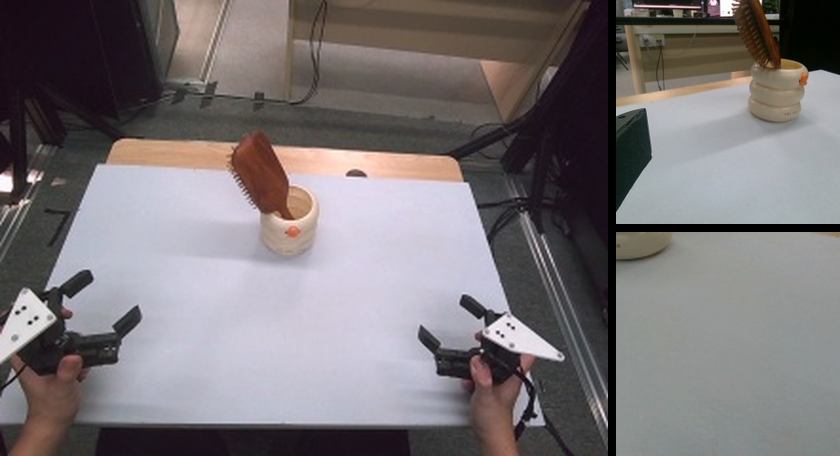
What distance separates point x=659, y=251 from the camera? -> 352mm
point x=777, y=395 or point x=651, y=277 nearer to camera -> Point x=777, y=395
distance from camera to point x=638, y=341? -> 220mm
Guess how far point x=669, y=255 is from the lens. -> 342mm
